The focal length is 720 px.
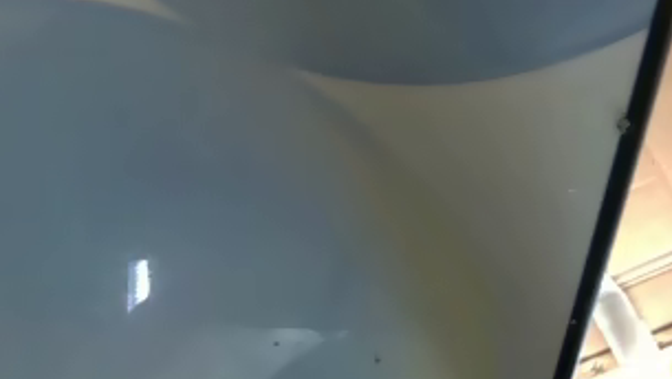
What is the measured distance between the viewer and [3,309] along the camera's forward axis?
75 millimetres

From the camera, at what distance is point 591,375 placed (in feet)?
3.480

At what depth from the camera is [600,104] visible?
70mm

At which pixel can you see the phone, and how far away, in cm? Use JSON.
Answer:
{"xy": [252, 263], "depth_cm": 7.5}

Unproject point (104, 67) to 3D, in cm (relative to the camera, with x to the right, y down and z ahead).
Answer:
(-2.2, -1.1, 6.5)

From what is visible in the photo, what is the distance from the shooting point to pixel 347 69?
0.221 ft

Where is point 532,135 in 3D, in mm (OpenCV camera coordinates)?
(19, -5, 72)

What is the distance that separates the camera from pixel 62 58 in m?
0.064

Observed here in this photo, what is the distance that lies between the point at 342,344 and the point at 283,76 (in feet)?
0.103

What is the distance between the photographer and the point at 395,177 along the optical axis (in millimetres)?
72

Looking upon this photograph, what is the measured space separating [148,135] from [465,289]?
0.122 feet

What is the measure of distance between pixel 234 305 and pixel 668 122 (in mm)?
928

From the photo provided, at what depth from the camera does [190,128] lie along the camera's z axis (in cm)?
6.8

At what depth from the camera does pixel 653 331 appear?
40.47 inches
